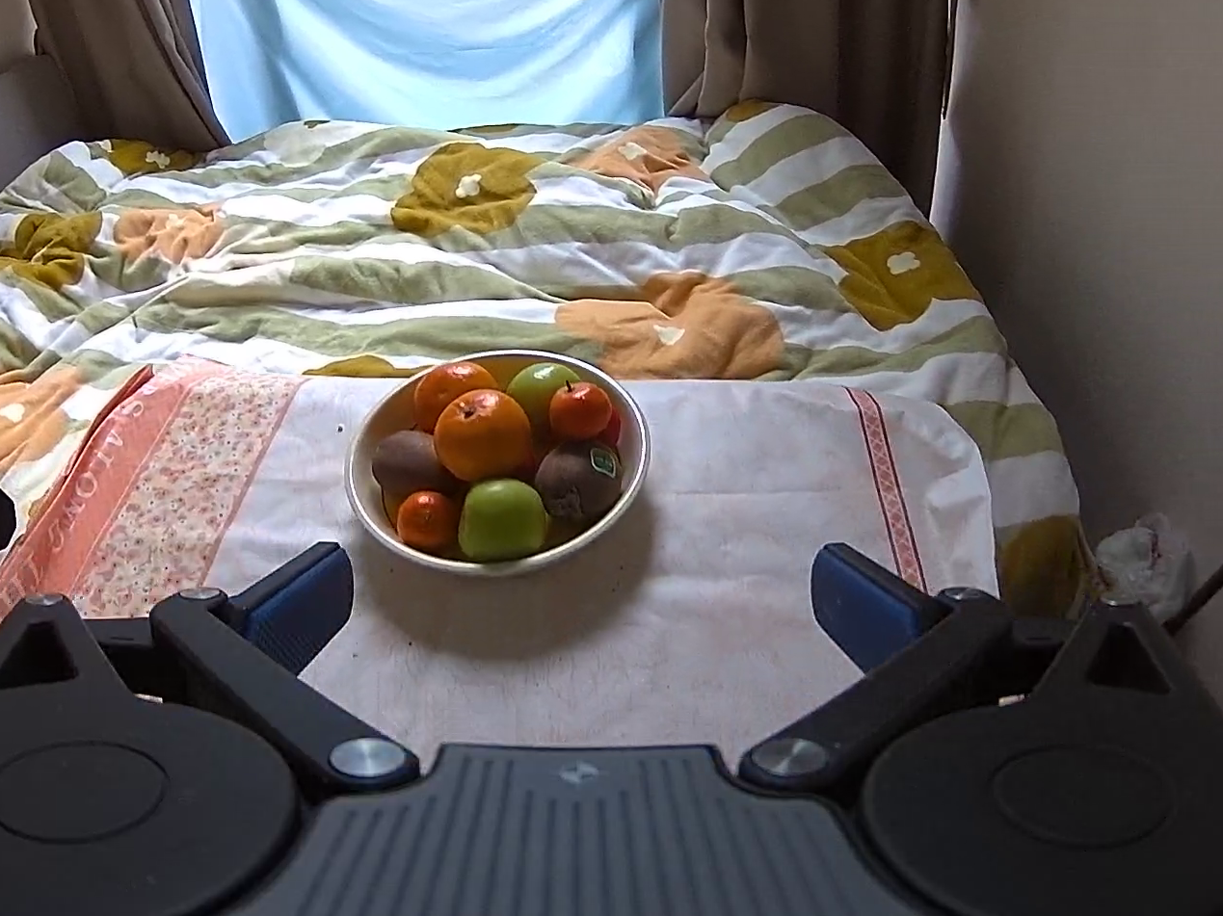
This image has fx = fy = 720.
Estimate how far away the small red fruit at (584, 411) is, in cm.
46.2
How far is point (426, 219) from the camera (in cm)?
112.6
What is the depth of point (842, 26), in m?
1.266
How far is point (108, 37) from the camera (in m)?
1.337
